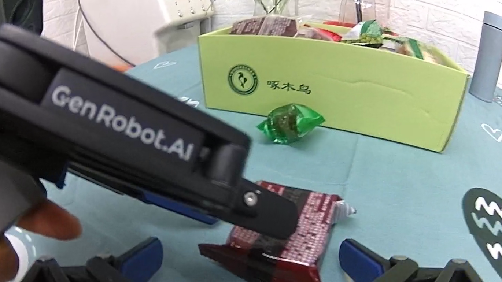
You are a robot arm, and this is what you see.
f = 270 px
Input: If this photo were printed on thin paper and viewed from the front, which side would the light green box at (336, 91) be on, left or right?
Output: right
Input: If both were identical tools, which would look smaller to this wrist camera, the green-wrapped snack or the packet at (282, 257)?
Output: the green-wrapped snack
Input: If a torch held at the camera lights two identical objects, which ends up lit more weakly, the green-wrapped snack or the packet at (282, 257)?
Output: the green-wrapped snack
